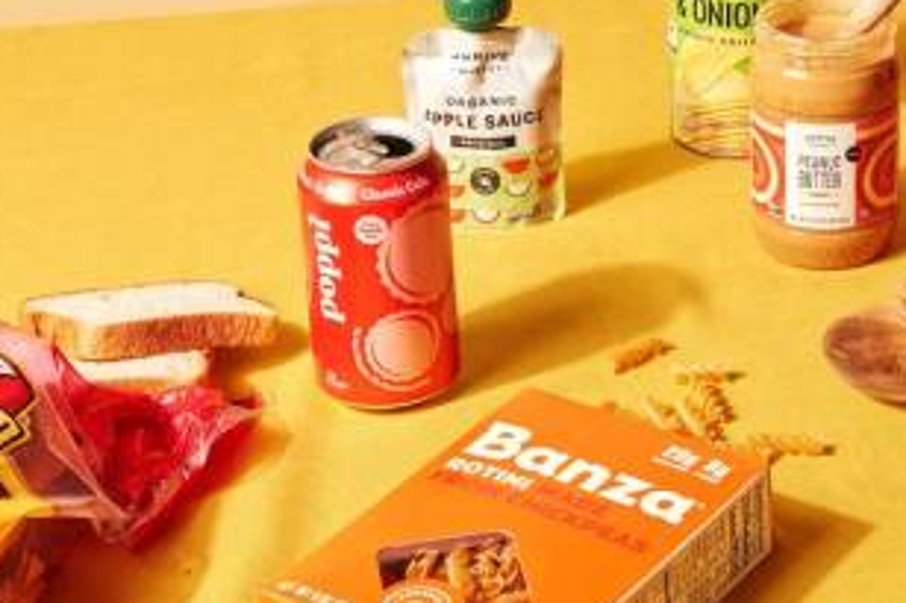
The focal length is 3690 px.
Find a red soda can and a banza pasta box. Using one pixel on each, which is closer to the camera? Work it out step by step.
Red soda can: at (380, 263), depth ≈ 155.7 cm
Banza pasta box: at (516, 580), depth ≈ 141.5 cm
Depths: 141.5 < 155.7
Closer to the camera: banza pasta box
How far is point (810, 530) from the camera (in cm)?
151.2
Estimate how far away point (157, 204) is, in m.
1.804
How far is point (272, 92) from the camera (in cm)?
193.5
